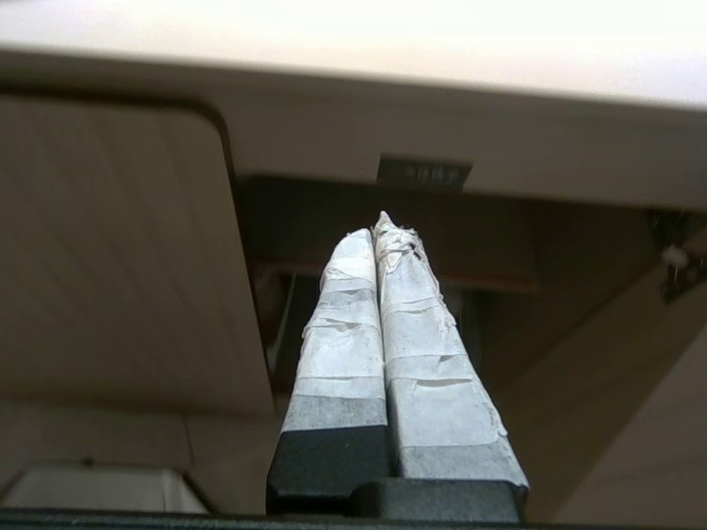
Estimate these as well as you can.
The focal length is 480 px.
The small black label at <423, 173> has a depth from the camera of 14.3 inches.
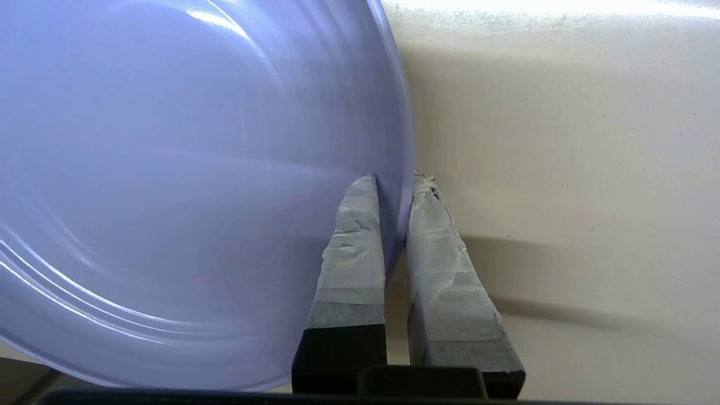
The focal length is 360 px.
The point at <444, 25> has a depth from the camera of 4.5 inches.
